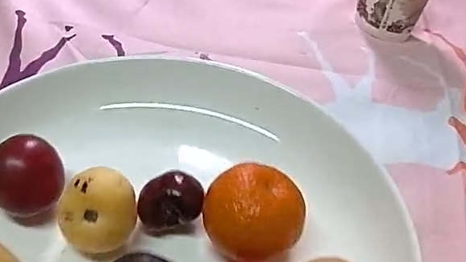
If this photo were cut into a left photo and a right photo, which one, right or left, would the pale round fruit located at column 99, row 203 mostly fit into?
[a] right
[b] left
[b] left
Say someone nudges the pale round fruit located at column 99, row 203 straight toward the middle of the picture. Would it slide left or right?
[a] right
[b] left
[a] right
